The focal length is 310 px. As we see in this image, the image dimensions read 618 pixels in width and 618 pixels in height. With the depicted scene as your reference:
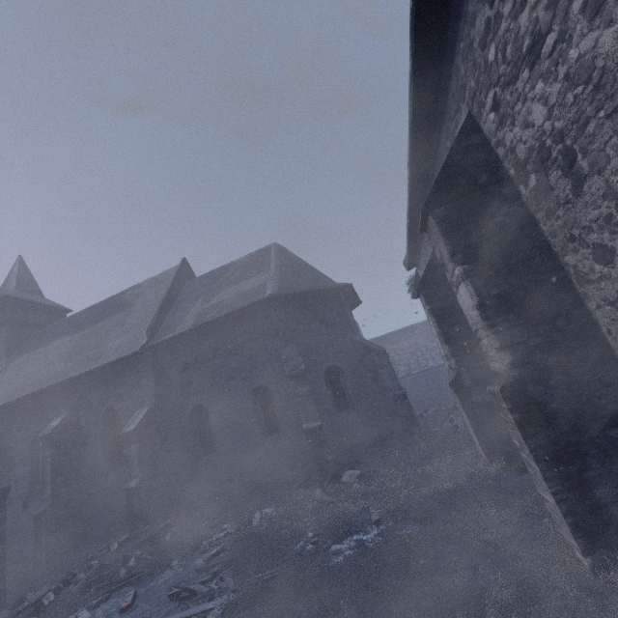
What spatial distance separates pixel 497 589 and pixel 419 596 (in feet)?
2.86

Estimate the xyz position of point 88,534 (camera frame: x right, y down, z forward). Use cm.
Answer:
(-889, 908, 1245)

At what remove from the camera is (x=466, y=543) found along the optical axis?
4633 millimetres

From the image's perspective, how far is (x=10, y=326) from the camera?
20.5 meters

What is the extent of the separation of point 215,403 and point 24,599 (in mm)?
6729

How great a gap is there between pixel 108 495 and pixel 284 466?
25.0 feet

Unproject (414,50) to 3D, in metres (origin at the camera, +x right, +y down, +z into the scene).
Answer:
(1.46, -3.57, 4.27)

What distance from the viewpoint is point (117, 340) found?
15.1 m

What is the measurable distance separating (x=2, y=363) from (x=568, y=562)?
27389 millimetres

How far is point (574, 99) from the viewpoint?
271cm

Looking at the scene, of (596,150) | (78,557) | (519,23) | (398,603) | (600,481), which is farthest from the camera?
(78,557)

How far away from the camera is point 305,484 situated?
33.7 ft

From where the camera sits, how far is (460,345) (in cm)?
779

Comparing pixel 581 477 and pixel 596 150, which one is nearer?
pixel 596 150

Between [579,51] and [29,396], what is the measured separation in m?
20.1

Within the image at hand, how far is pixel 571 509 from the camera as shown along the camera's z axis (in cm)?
325

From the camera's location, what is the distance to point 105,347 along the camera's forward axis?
15.1 metres

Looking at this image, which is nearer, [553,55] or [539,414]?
[553,55]

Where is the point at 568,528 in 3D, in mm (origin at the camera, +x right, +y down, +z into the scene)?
(2730, 2313, 3254)

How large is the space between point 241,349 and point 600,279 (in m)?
11.3

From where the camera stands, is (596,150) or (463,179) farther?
(463,179)

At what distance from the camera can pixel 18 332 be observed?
68.5 ft

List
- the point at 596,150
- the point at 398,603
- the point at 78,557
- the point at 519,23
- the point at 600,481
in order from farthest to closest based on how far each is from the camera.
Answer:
the point at 78,557 > the point at 398,603 > the point at 600,481 > the point at 519,23 > the point at 596,150
